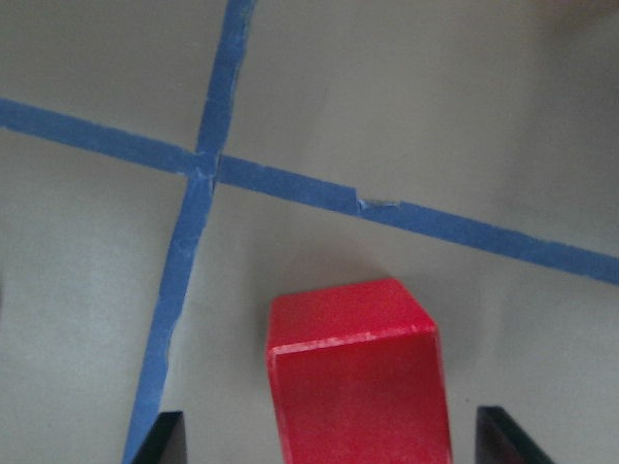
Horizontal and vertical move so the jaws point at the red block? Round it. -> 1 cm right, 3 cm up
